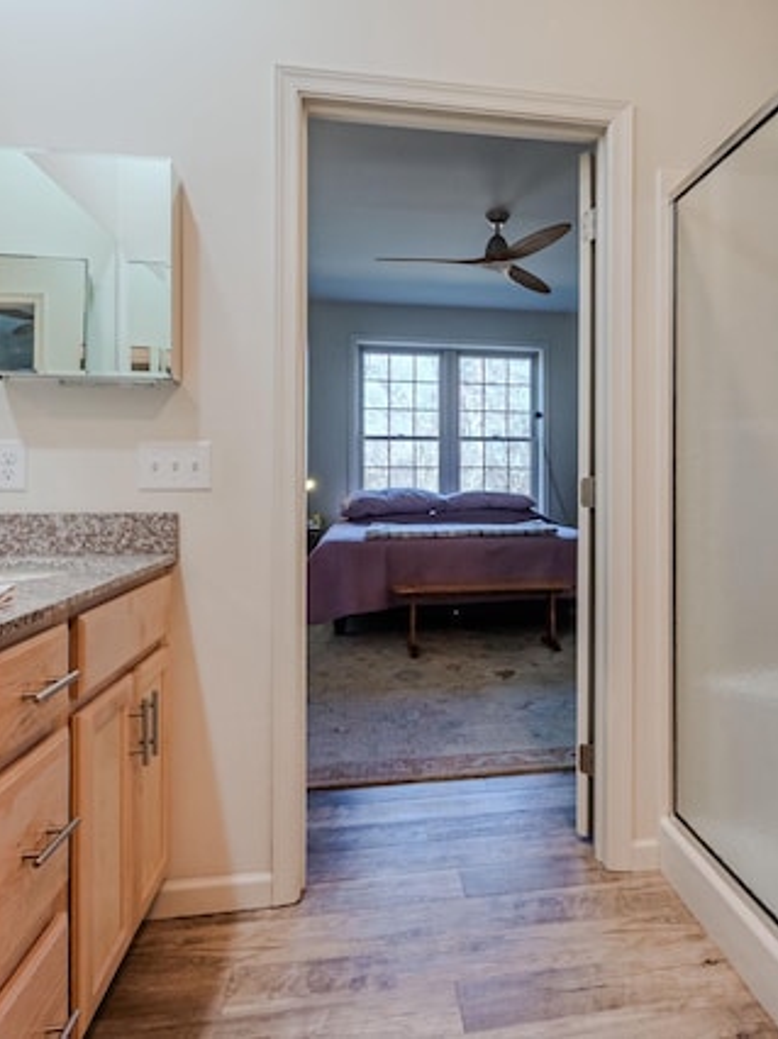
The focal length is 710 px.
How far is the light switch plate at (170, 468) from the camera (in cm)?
170.8
